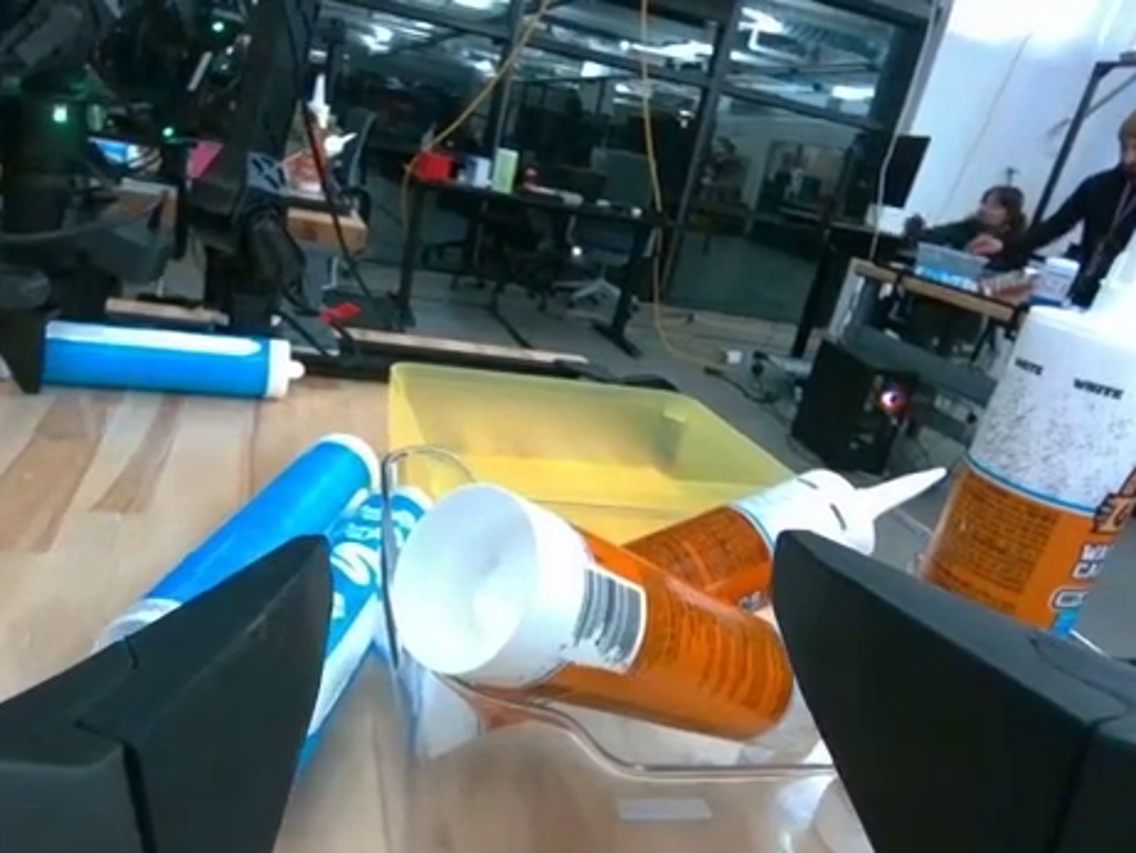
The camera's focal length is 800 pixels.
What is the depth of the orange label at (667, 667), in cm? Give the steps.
Physical span ~ 3.9 cm
Edges: (649, 718), (694, 593)
Span in the image = sqrt((694 - 649)**2 + (718 - 593)**2) = 133 px
Distance = focal length * physical span / span in the image = 800 * 3.9 / 133 = 23.5 cm
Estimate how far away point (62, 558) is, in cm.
39.7
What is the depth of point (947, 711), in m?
0.072
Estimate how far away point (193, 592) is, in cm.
31.2
